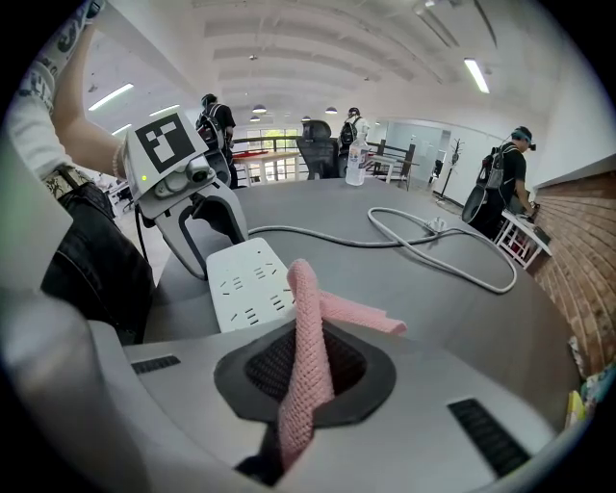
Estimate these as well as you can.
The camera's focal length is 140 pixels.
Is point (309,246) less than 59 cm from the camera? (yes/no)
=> Yes.
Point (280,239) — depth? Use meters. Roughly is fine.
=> 0.25
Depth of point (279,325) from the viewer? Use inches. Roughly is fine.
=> 3
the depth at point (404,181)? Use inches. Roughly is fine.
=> 160
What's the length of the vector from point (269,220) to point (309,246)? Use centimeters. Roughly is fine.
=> 13
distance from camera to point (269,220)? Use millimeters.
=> 307
